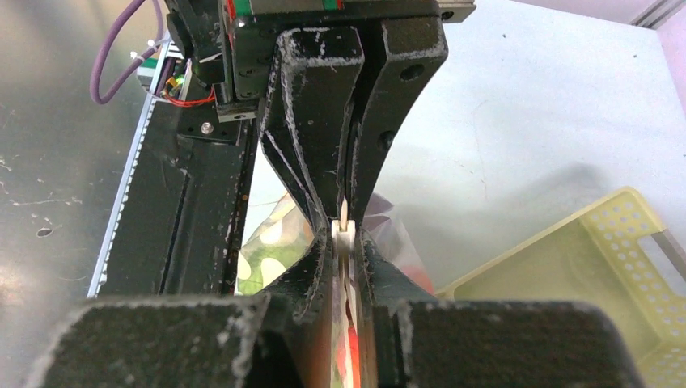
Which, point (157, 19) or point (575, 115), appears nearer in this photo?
point (157, 19)

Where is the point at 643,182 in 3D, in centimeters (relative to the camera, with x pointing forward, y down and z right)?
(53.1, -2.1, 45.9)

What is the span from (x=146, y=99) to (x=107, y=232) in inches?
6.87

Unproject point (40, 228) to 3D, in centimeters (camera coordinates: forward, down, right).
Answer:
(36.4, 3.5, -32.2)

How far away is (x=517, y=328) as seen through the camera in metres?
0.033

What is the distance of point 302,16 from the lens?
0.090 m

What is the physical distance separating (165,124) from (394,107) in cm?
39.2

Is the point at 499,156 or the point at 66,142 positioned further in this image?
the point at 499,156

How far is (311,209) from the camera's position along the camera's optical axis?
0.172 meters

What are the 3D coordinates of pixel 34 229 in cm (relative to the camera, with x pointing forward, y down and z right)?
(36.2, 3.6, -32.8)

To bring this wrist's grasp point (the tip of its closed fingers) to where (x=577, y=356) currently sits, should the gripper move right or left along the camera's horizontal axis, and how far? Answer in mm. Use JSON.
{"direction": "right", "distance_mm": 21}

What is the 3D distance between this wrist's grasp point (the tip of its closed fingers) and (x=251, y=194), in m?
0.295

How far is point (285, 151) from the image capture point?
16.1 centimetres

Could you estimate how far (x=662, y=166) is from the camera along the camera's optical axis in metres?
0.549

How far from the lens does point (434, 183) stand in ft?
1.535

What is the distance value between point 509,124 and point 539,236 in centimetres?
21.5

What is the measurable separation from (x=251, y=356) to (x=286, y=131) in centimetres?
13.5

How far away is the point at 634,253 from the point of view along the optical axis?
0.435 m

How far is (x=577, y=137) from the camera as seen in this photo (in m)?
0.539

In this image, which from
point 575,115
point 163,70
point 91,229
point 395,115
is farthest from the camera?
point 575,115

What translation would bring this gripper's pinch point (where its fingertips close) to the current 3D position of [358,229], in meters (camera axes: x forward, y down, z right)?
(-0.007, -0.003, 0.006)

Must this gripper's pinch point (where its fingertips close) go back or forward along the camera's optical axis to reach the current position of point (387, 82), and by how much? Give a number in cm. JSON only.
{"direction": "back", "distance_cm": 4.1}

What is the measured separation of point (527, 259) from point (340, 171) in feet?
1.327

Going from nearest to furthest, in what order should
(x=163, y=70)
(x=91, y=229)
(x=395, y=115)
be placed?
1. (x=395, y=115)
2. (x=91, y=229)
3. (x=163, y=70)

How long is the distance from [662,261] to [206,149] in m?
0.566

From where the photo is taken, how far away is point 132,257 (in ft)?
1.206

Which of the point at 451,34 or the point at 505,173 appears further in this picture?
the point at 451,34
